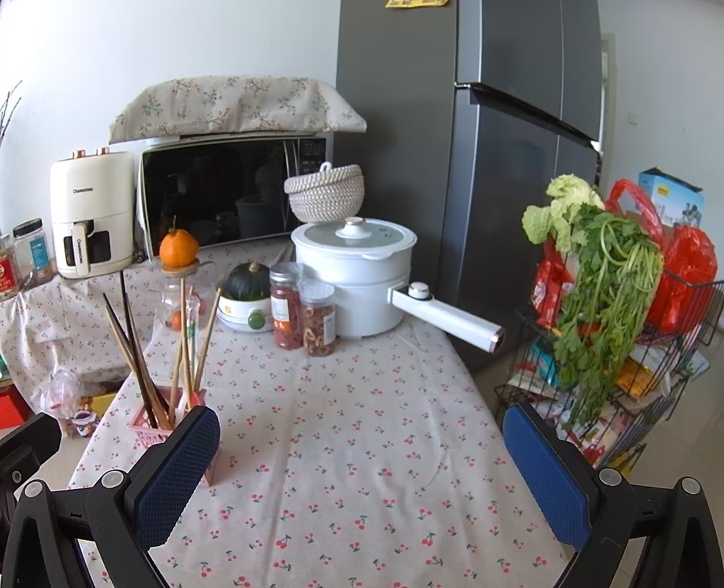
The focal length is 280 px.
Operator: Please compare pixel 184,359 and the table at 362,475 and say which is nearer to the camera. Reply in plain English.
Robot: Out of pixel 184,359 and the table at 362,475, closest to the camera is pixel 184,359.
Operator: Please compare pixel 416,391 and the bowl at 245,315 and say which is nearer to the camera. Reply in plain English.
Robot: Out of pixel 416,391 and the bowl at 245,315, closest to the camera is pixel 416,391.
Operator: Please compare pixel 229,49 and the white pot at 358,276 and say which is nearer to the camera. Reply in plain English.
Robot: Out of pixel 229,49 and the white pot at 358,276, closest to the camera is the white pot at 358,276.
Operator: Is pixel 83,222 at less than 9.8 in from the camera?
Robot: No
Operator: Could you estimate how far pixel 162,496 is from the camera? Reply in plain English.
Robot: Along the camera's viewing axis, pixel 162,496 is 62 mm out.
